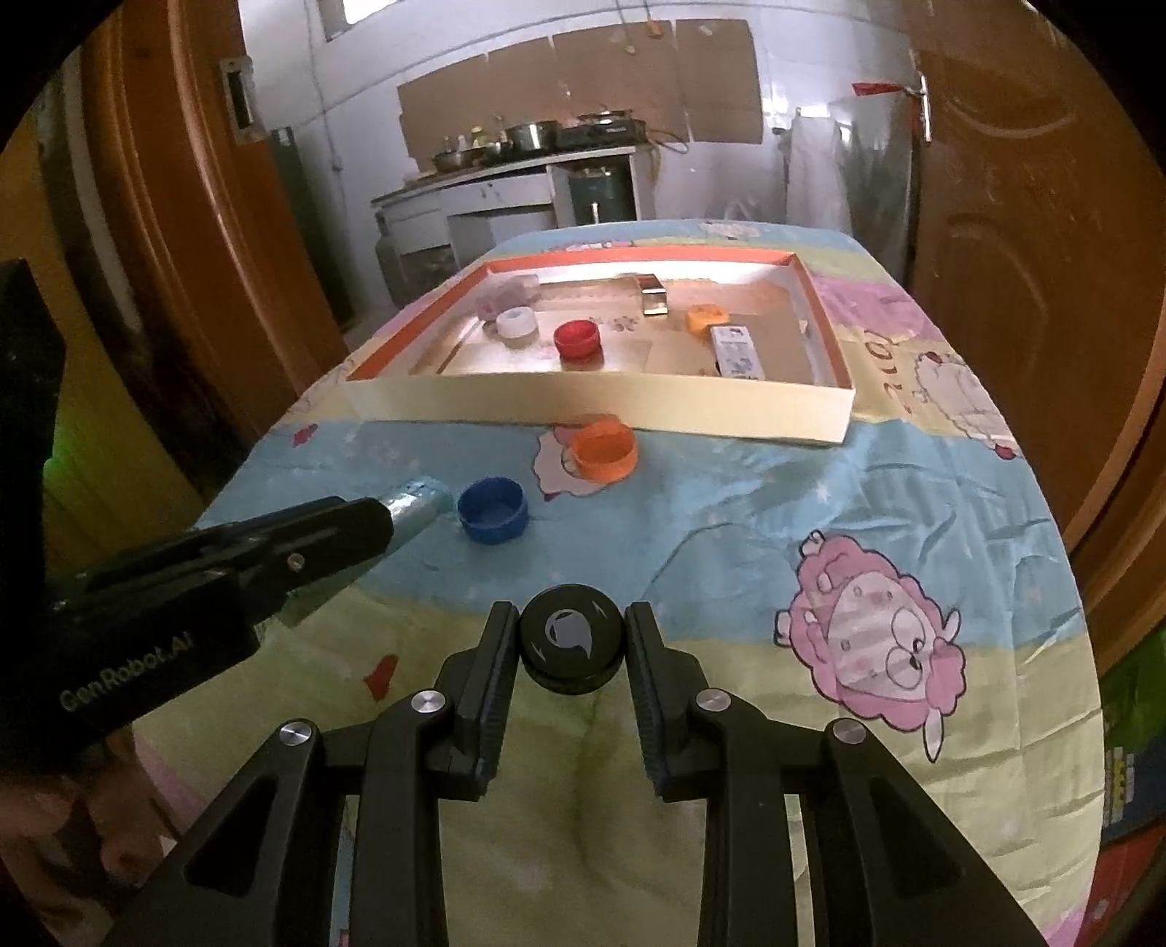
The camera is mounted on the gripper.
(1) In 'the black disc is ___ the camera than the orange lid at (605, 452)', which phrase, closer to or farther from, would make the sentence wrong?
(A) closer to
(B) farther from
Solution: B
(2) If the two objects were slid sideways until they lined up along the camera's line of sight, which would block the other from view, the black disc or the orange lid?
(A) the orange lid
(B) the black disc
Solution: B
